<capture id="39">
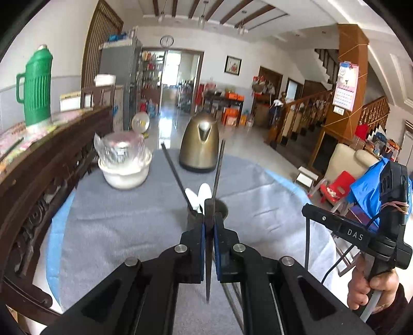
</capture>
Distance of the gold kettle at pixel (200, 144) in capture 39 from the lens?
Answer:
56 cm
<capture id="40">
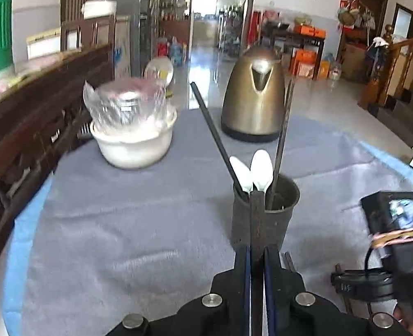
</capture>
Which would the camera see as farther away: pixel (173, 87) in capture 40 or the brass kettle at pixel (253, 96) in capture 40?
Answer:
pixel (173, 87) in capture 40
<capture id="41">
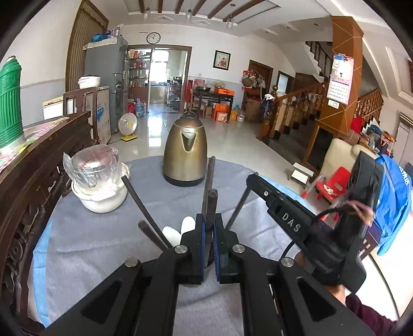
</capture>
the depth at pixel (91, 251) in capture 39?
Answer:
26 cm
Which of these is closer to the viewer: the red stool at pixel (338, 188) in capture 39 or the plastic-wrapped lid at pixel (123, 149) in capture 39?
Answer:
the plastic-wrapped lid
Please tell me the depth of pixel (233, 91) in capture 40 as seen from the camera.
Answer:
56 cm
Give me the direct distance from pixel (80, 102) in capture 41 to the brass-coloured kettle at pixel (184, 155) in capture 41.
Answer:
130 cm
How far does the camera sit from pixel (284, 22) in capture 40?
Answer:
376 cm
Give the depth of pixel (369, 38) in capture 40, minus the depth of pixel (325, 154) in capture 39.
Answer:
200 cm
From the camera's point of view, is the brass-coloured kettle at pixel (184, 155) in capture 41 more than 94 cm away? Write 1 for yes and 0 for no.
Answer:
0
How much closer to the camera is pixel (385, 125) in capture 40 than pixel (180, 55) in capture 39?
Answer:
107 cm
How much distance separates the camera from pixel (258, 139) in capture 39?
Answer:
348 cm
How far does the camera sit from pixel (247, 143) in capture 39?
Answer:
303 cm
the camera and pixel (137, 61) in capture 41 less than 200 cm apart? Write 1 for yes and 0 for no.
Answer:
0
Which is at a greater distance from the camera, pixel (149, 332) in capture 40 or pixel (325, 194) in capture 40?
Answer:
pixel (325, 194) in capture 40
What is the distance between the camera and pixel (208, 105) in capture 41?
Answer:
404 cm
